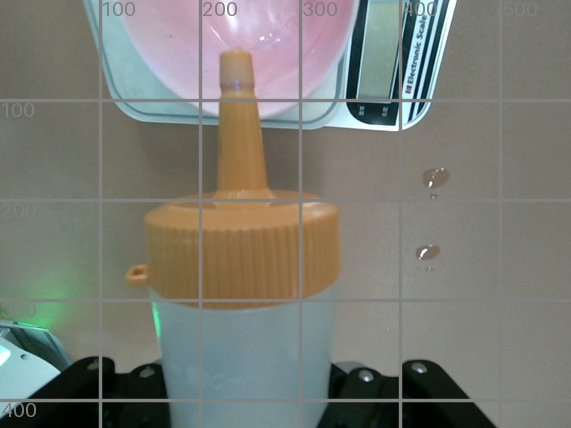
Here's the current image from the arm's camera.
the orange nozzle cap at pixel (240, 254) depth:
66 mm
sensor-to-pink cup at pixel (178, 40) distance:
120 mm
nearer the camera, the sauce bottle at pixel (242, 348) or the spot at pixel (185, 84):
the sauce bottle at pixel (242, 348)
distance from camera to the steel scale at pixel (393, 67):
200 mm
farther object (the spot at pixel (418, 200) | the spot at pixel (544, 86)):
the spot at pixel (418, 200)
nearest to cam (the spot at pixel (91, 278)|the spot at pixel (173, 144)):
the spot at pixel (173, 144)
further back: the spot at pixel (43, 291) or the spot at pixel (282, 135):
the spot at pixel (43, 291)
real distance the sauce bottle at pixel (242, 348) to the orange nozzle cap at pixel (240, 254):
20 mm
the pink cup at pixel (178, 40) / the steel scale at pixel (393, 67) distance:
130 mm
